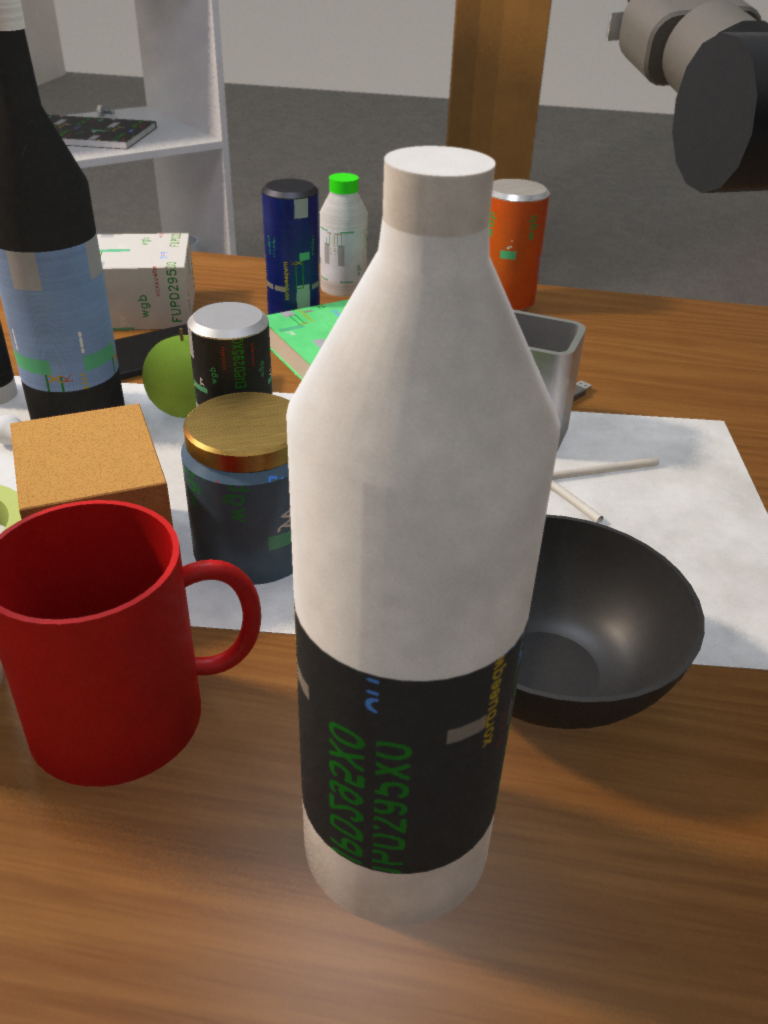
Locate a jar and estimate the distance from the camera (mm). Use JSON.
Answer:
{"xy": [240, 483], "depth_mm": 511}

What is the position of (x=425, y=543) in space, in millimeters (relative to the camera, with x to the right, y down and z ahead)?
(12, 9, 259)

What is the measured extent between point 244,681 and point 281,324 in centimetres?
42.8

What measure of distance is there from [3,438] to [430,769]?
0.49m

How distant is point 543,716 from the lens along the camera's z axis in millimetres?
430

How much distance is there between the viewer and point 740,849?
42.0 centimetres

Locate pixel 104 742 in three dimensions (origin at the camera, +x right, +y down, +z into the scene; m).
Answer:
(-0.134, 0.110, 0.420)

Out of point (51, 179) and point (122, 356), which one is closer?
point (51, 179)

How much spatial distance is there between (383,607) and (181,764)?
22.6cm

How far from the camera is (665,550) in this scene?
60.5 centimetres

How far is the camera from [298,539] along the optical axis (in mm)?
290

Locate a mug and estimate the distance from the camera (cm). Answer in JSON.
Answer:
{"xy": [118, 660], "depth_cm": 39.4}

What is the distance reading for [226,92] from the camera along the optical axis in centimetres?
467.3

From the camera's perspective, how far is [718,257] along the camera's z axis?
111.99 inches

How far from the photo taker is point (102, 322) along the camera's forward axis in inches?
26.50

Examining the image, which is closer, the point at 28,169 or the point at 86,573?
the point at 86,573

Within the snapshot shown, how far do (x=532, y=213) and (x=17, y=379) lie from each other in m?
0.51

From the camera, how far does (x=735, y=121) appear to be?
1.856ft
